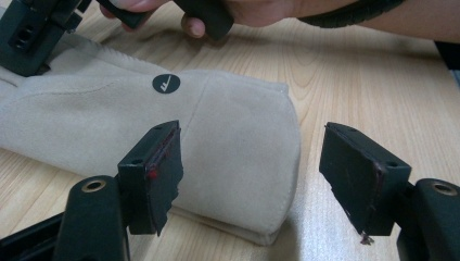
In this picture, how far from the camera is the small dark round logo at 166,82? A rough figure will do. 5 in
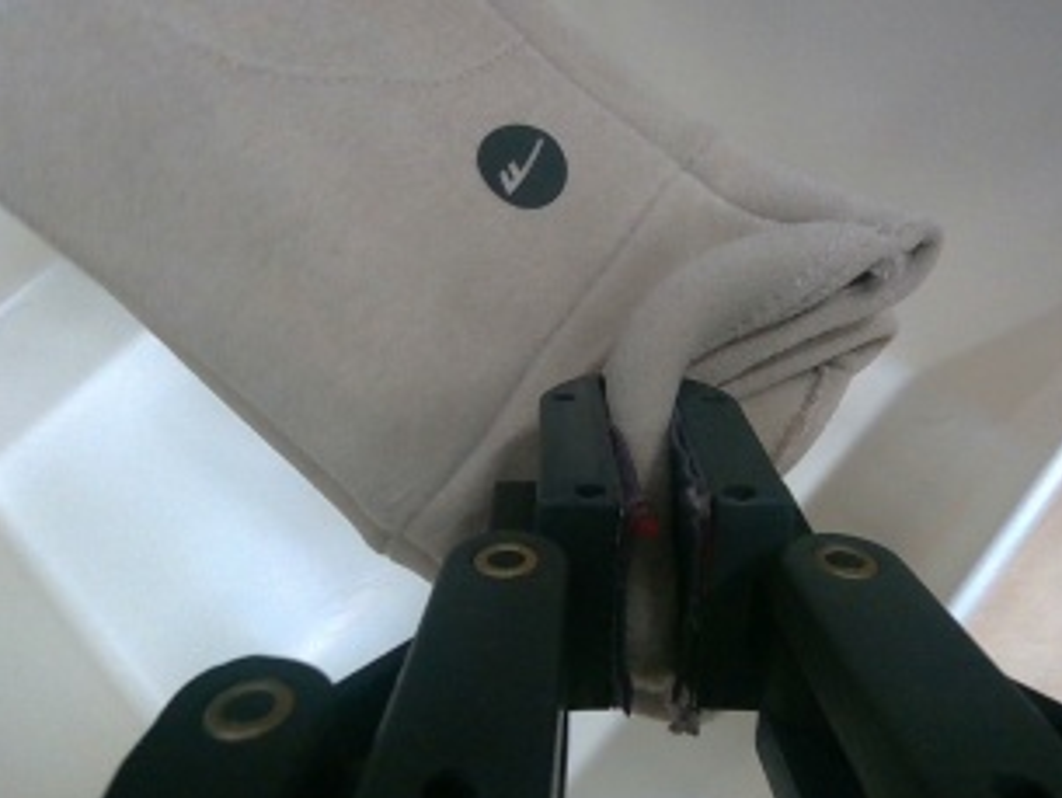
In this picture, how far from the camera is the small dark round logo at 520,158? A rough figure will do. 6 in
